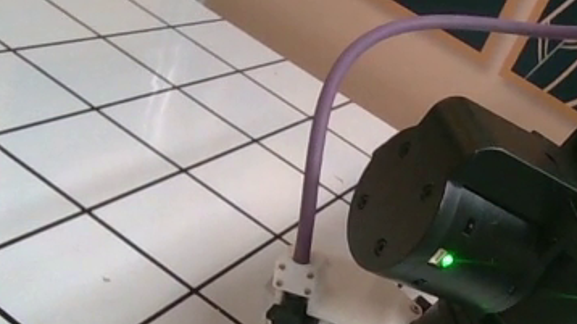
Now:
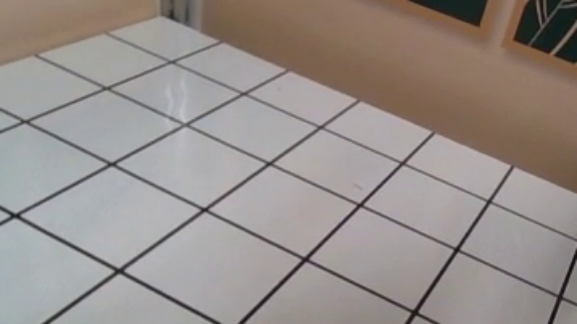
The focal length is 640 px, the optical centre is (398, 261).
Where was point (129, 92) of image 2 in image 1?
[123, 45]
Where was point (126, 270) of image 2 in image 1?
[94, 211]
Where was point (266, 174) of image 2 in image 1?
[250, 150]
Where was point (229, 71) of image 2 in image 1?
[227, 47]
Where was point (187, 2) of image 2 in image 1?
out of view
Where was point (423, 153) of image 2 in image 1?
hidden
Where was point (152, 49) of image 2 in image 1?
[153, 10]
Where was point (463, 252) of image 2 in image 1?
hidden
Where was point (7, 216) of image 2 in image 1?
out of view
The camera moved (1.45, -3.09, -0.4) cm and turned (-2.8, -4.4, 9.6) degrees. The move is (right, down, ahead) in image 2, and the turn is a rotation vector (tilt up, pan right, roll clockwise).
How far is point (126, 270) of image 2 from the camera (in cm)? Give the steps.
In image 1: (94, 211)
Lens distortion: small
Without the rotation = (94, 211) rotated by (2.8, 4.4, -9.6) degrees = (145, 228)
Shift in y = 228 - 270 = -42 px
Pixels from centre = 228 - 261 = -33 px
Depth = (focal length * move down - pixels from centre * move ahead) / shift = (640 * (-3.09) - (-33) * (-0.4)) / (-42) = (-1977.6 - 13.2) / (-42) = -1990.8 / (-42) = 47.4 cm
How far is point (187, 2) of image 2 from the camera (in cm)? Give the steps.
In image 1: out of view, so can't triangulate
Depth by eye ≈ 86.3 cm
